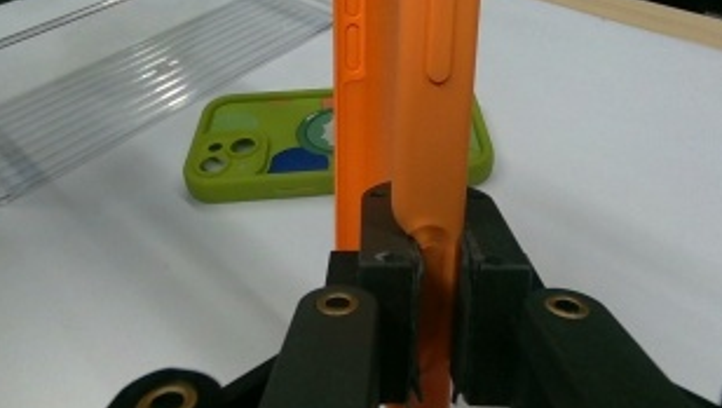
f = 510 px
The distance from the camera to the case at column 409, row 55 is 2.9 inches.
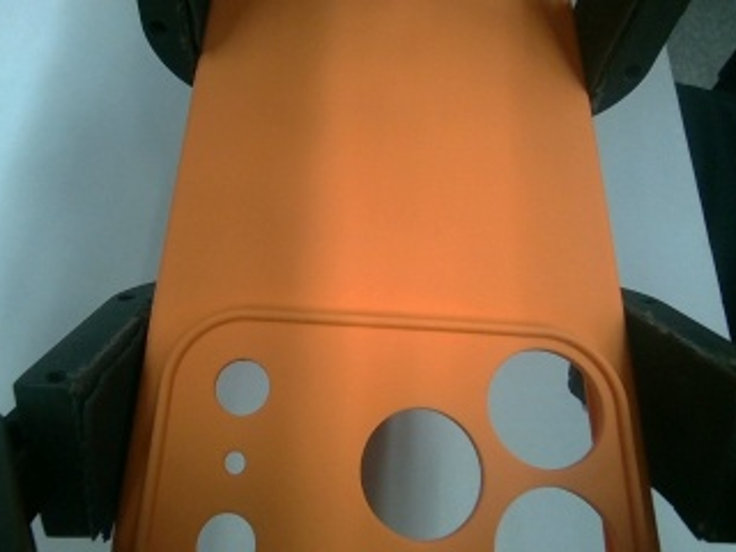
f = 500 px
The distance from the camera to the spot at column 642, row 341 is 2.8 inches.
